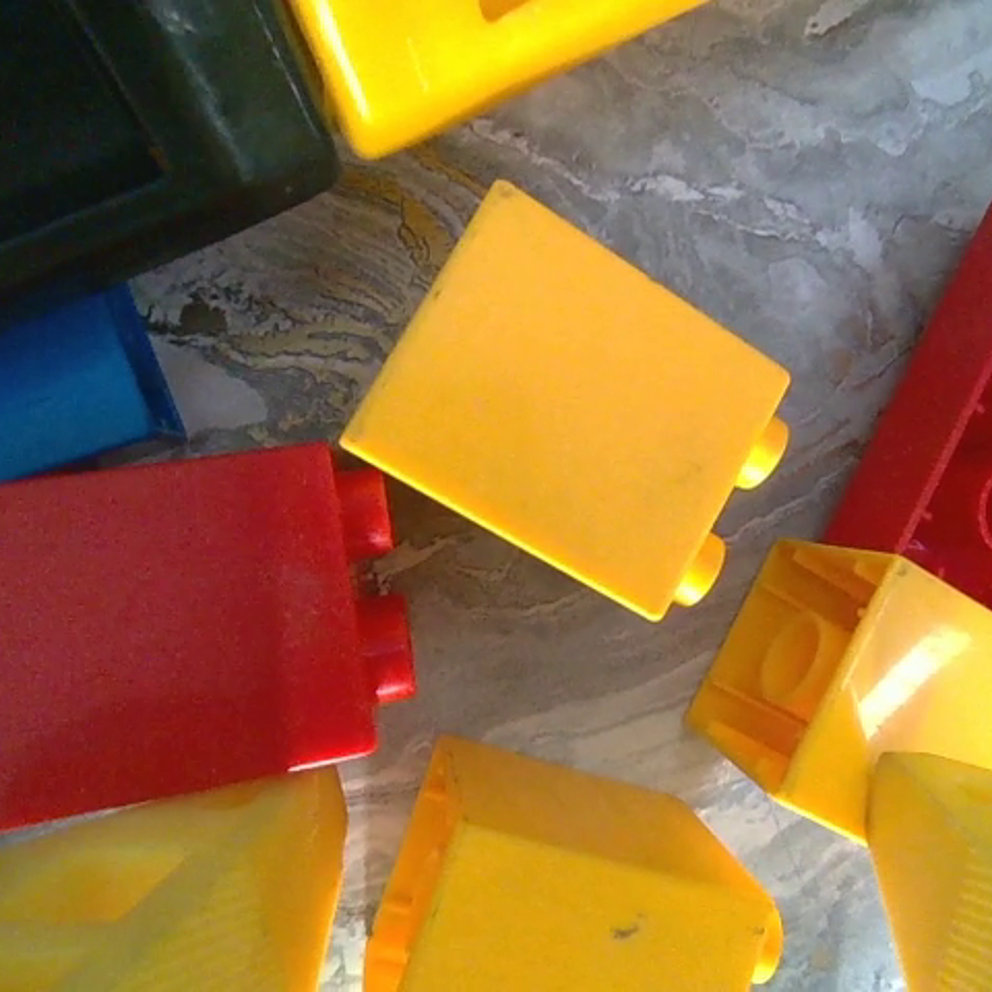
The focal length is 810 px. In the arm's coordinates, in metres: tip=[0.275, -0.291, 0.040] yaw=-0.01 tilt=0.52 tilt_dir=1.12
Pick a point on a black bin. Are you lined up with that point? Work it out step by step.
Black bin: pixel (108, 125)
Going straight down, the gripper lands at: (602, 802)
Gap right in the picture ≈ -0.047 m
Gap up in the picture ≈ 0.067 m
Picture right, in the arm's axes = (cos(yaw), sin(yaw)) = (cos(-0.01), sin(-0.01)) = (1.000, -0.010)
Picture up, in the arm's axes = (-sin(yaw), cos(yaw)) = (0.010, 1.000)
Move = gap right × picture right + gap up × picture up = -0.047 × (1.000, -0.010) + 0.067 × (0.010, 1.000) = (-0.046, 0.067) m
New position = tip + move = (0.275, -0.291) + (-0.046, 0.067) = (0.229, -0.224) m
Distance to move = √((-0.046)² + 0.067²) = 0.081 m
Lined up (within 0.02 m)? 0.081 ≥ 0.02, so no
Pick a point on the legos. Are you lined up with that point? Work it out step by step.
Legos: pixel (561, 393)
Going straight down, the gripper lands at: (602, 802)
Gap right in the picture ≈ -0.006 m
Gap up in the picture ≈ 0.045 m
Picture right, in the arm's axes = (cos(yaw), sin(yaw)) = (cos(-0.01), sin(-0.01)) = (1.000, -0.010)
Picture up, in the arm's axes = (-sin(yaw), cos(yaw)) = (0.010, 1.000)
Move = gap right × picture right + gap up × picture up = -0.006 × (1.000, -0.010) + 0.045 × (0.010, 1.000) = (-0.006, 0.045) m
New position = tip + move = (0.275, -0.291) + (-0.006, 0.045) = (0.269, -0.246) m
Distance to move = √((-0.006)² + 0.045²) = 0.045 m
Lined up (within 0.02 m)? 0.045 ≥ 0.02, so no
